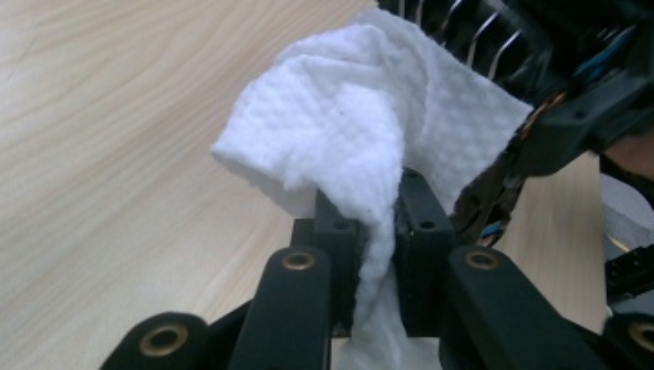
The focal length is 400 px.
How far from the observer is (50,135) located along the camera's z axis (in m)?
0.210

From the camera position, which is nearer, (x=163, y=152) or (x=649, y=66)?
(x=649, y=66)

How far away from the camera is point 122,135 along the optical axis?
0.739ft

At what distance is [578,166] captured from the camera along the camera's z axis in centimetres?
38.1

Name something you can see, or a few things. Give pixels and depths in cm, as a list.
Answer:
- crumpled white wipe [354,126]: 9.2 cm

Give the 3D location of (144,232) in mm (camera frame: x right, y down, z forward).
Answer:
(-91, 23, 198)

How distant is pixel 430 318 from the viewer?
0.264 feet

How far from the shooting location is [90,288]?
0.576 feet

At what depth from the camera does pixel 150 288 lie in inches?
7.25

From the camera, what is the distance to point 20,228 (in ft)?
0.588

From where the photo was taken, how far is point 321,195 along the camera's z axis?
92 mm

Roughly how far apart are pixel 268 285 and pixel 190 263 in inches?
5.77

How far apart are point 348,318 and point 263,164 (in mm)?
40

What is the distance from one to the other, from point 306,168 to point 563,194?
0.331 m

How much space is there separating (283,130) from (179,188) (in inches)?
5.59

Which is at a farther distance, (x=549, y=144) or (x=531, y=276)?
(x=531, y=276)

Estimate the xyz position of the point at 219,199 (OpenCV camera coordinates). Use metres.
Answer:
(-0.061, 0.008, 0.224)

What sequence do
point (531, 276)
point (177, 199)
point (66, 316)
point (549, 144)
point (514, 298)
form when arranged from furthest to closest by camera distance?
point (531, 276), point (177, 199), point (66, 316), point (549, 144), point (514, 298)
